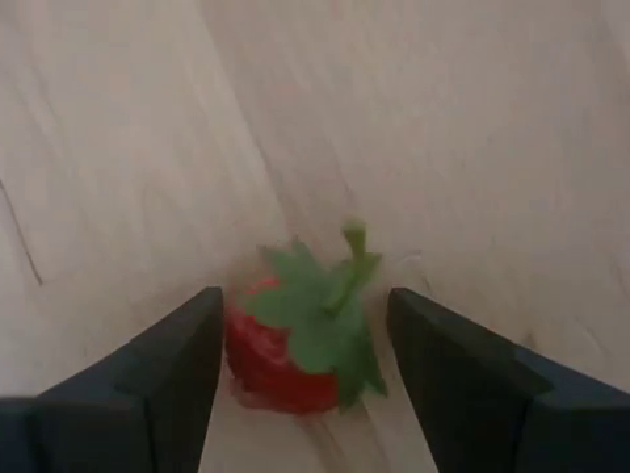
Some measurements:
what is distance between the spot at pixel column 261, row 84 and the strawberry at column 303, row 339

Roughly 2.6in

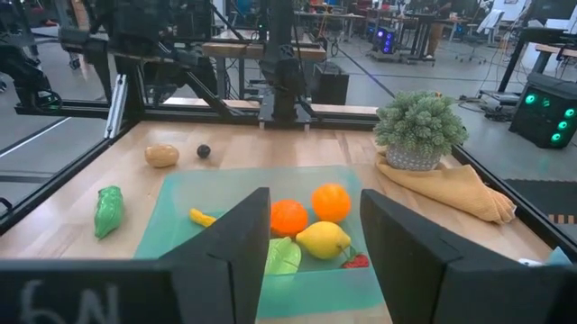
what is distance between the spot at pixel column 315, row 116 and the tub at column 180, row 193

Roughly 16.4in

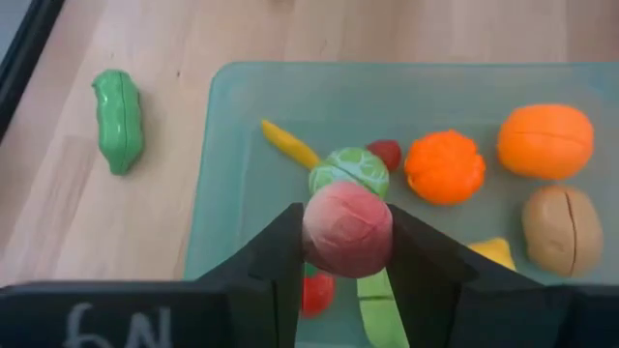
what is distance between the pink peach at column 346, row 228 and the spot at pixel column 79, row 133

Roughly 11.1in

